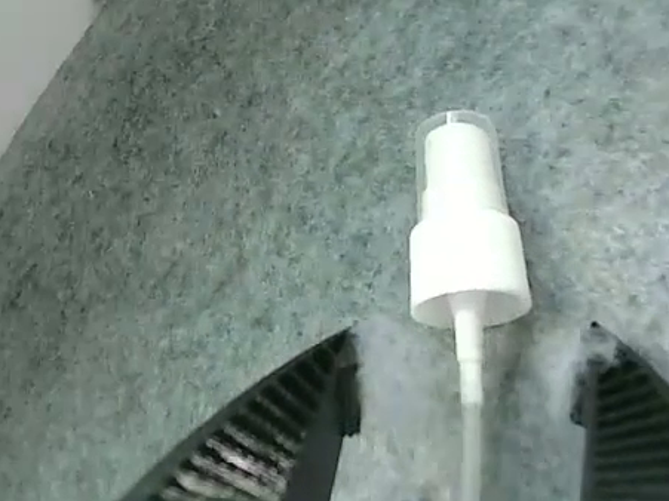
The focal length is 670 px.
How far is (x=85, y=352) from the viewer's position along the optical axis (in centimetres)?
20.8

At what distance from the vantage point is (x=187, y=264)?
197mm

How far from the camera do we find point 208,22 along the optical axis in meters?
0.23

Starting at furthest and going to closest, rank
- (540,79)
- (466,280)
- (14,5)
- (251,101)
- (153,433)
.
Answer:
1. (14,5)
2. (251,101)
3. (153,433)
4. (540,79)
5. (466,280)

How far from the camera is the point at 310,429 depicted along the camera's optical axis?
0.11m

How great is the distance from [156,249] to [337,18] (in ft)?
0.29

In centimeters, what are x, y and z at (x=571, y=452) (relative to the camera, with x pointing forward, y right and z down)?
(12.5, 4.5, 3.9)

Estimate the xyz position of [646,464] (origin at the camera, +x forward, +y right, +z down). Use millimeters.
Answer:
(85, 41, 28)

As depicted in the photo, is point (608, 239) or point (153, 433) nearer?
point (608, 239)

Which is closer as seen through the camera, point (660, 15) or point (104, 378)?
point (660, 15)

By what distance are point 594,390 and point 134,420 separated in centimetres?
13.0

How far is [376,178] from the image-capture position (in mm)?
171

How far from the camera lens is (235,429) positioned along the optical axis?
0.10m

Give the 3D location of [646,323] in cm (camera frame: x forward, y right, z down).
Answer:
(12.6, 6.0, 1.4)

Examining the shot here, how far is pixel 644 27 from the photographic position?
0.476ft

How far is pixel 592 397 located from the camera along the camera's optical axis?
101mm

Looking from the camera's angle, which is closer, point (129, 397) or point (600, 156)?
point (600, 156)

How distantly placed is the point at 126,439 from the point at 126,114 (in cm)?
10.9

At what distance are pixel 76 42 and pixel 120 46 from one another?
30mm

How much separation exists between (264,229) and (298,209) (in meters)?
0.01

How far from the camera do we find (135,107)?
0.23m

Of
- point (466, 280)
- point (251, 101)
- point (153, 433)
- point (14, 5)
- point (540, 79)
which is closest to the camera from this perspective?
point (466, 280)

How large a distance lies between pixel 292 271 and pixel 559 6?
0.305ft
